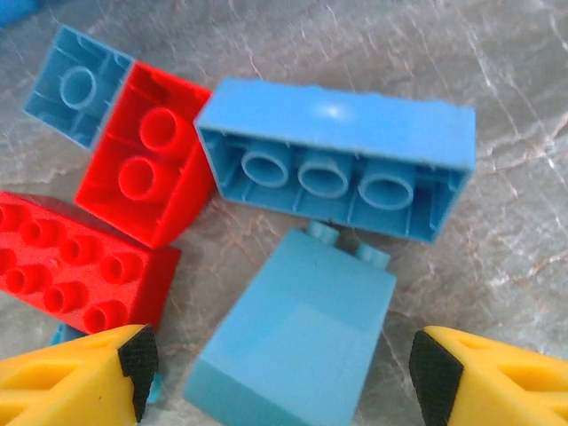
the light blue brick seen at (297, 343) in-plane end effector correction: 0.003 m to the right, then 0.017 m up.
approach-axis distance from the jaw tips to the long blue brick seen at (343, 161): 0.014 m.
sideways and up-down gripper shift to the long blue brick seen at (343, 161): 0.014 m to the right, then 0.046 m up.
